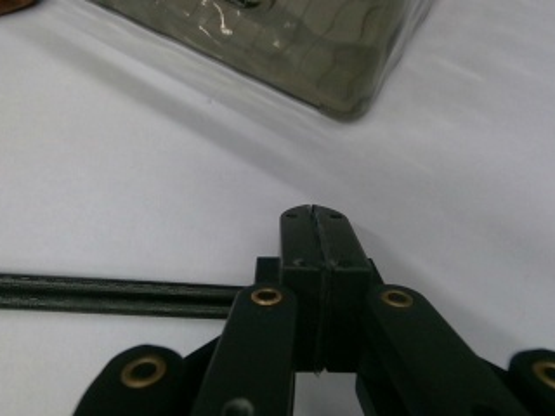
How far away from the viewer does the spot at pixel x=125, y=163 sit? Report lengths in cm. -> 12.0
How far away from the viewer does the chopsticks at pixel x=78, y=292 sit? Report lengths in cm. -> 10.4
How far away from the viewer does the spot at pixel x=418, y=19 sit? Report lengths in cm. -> 15.1
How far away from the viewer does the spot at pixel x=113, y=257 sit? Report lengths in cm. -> 10.8
